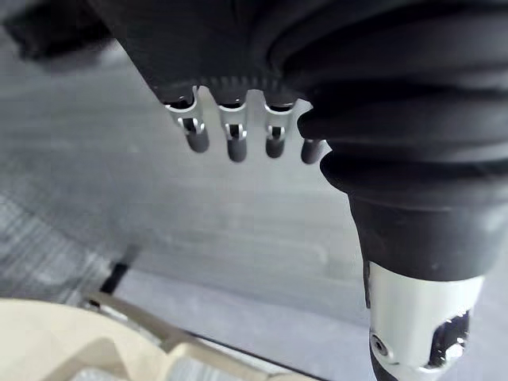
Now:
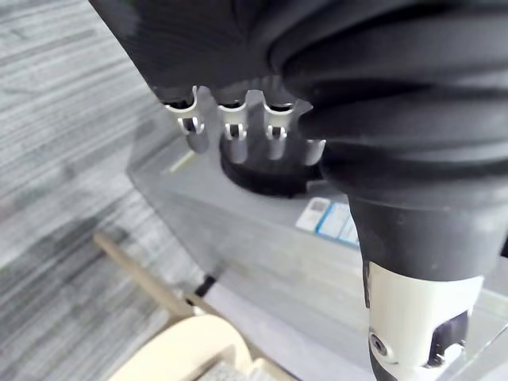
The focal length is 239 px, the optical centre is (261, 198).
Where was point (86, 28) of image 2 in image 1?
out of view
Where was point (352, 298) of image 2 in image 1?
[259, 206]
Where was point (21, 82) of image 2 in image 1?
out of view
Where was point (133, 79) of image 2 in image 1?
out of view
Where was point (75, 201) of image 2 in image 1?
out of view
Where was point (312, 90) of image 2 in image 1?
on the gripper
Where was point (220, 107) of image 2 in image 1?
on the gripper
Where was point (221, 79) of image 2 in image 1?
on the gripper
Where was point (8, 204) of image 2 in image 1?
out of view
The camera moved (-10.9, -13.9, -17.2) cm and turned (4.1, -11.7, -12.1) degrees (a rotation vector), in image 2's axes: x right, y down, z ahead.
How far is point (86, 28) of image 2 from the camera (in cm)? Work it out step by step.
In image 1: out of view, so can't triangulate
Depth: about 51.9 cm
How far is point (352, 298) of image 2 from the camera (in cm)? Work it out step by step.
In image 1: (259, 206)
Lens distortion: small
Corrected for the turn = (259, 206) rotated by (-4.1, 11.7, 12.1) degrees = (305, 228)
Parallax in y = 228 - 298 = -70 px
Pixels from centre = 228 - 198 = 30 px
Depth = (focal length * move down - pixels from centre * move ahead) / parallax = (239 * (-13.9) - 30 * (-17.2)) / (-70) = (-3322.1 - (-516)) / (-70) = -2806.1 / (-70) = 40.1 cm
